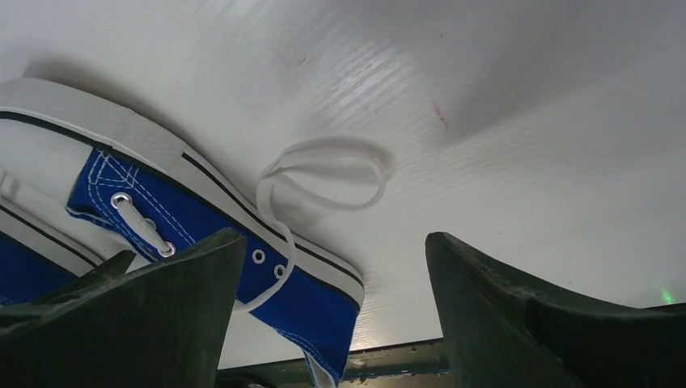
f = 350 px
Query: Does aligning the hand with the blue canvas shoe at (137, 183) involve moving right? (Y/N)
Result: N.
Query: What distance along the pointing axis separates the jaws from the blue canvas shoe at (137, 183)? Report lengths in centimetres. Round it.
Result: Approx. 3 cm.
